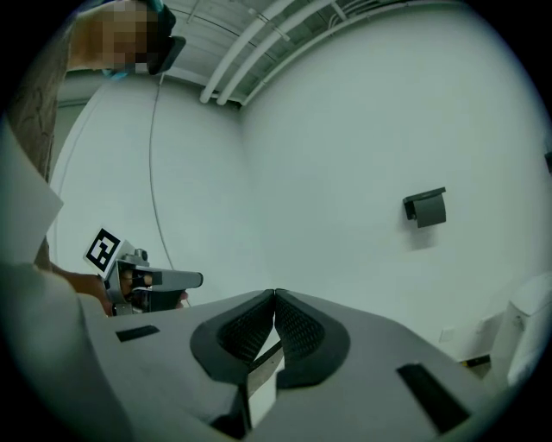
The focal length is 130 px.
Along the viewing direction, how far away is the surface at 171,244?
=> Approximately 64.2 centimetres.
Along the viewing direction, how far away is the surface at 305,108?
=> Approximately 77.2 centimetres.
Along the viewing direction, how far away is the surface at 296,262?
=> Approximately 90.7 centimetres.
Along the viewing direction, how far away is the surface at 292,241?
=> Approximately 92.1 centimetres.
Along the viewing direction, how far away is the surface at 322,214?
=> Approximately 76.5 centimetres.
